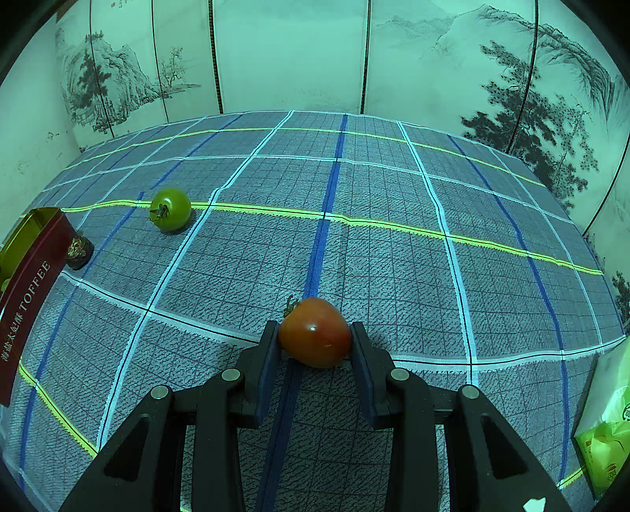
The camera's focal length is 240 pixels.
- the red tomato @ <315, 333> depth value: 9.9 cm
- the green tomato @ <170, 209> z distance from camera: 16.1 cm
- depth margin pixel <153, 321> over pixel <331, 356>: 2.7 cm
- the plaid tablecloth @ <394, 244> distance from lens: 17.2 cm
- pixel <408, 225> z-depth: 18.7 cm
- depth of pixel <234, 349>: 12.1 cm
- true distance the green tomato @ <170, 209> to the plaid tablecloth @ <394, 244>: 17.4 cm
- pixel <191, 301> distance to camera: 14.0 cm
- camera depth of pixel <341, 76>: 57.5 cm
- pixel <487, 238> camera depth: 18.1 cm
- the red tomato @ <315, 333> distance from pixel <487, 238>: 18.8 cm
